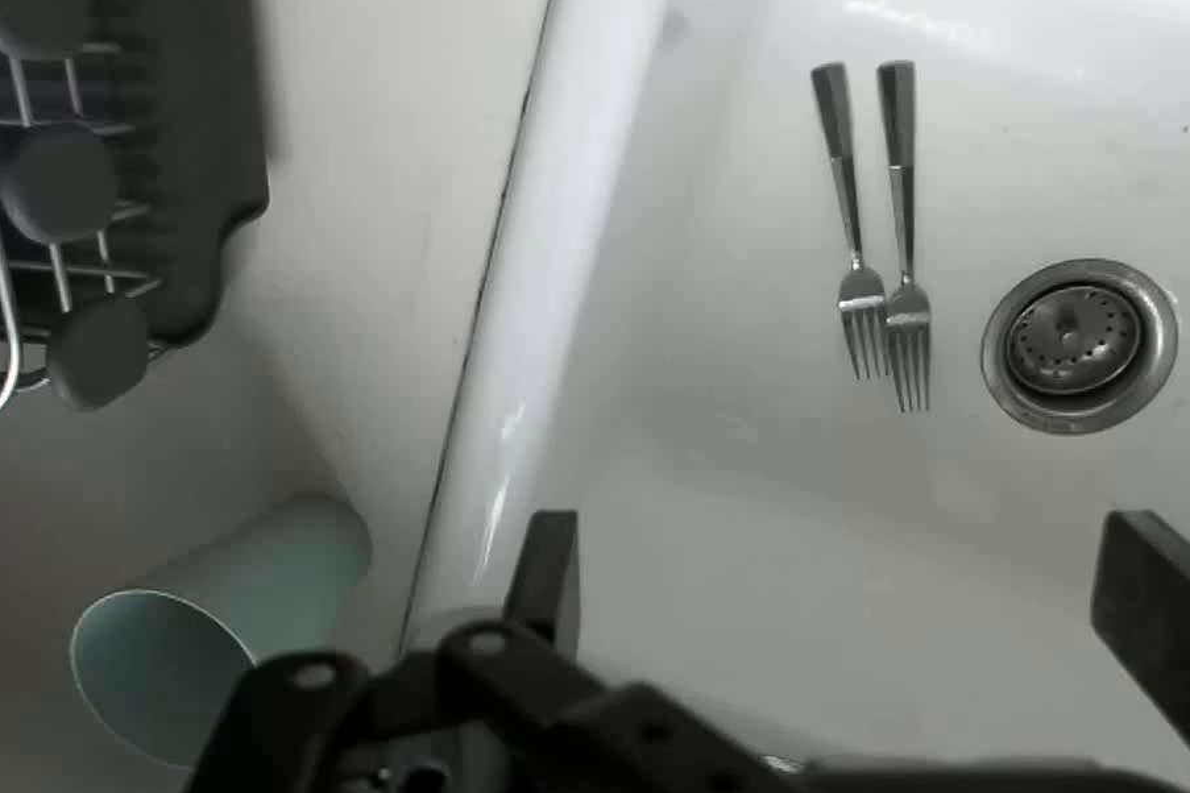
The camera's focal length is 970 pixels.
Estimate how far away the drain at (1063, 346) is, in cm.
56.5
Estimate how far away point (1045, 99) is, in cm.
53.7
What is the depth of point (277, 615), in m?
0.418
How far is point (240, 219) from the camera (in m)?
0.428
